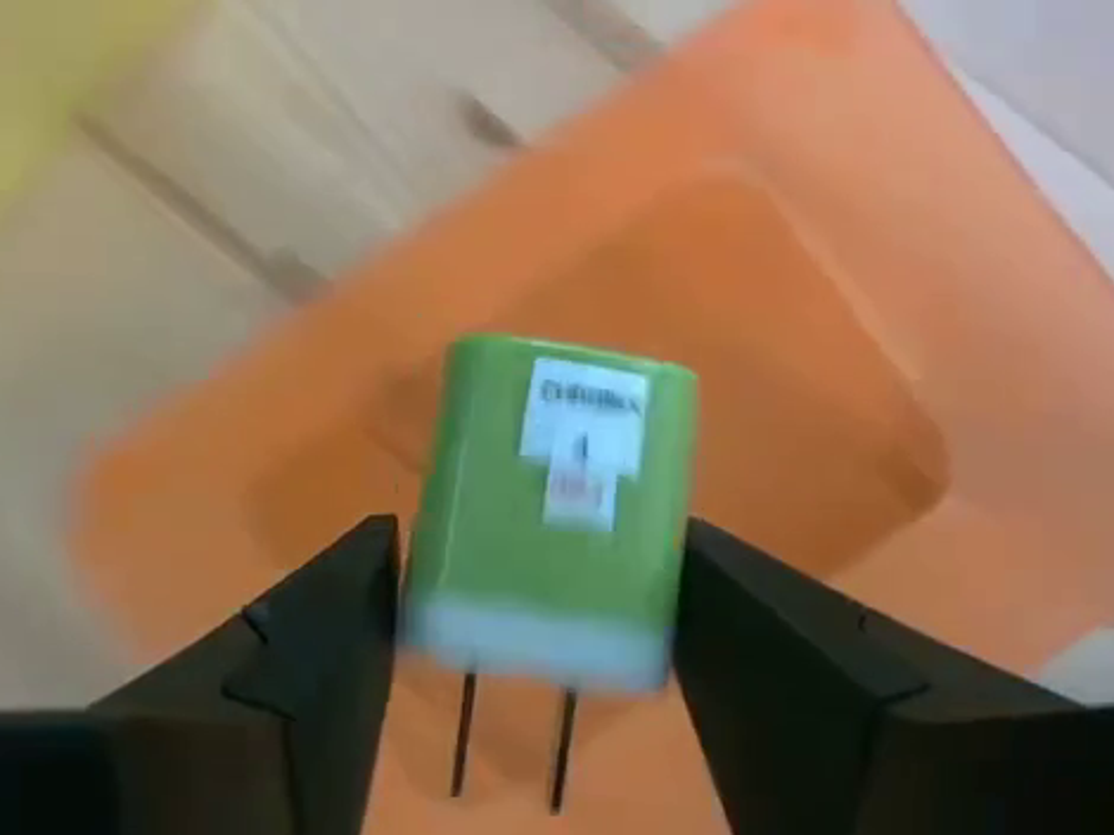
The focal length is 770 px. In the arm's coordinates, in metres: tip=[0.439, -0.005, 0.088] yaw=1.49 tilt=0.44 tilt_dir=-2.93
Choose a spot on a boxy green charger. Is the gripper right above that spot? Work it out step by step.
Boxy green charger: at (551, 513)
Spot straight below the gripper: (546, 558)
Offset right in the picture ≈ 0.001 m
Offset up in the picture ≈ 0.007 m
Picture right, in the arm's axes = (cos(yaw), sin(yaw)) = (cos(1.49), sin(1.49)) = (0.081, 0.997)
Picture up, in the arm's axes = (-sin(yaw), cos(yaw)) = (-0.997, 0.081)
Move = offset right * picture right + offset up * picture up = 0.001 * (0.081, 0.997) + 0.007 * (-0.997, 0.081) = (-0.007, 0.002) m
Goal = tip + move = (0.439, -0.005) + (-0.007, 0.002) = (0.432, -0.003) m
Distance to move = sqrt((-0.007)^2 + 0.002^2) = 0.007 m
Lined up (within 0.02 m)? 0.007 < 0.02, so yes
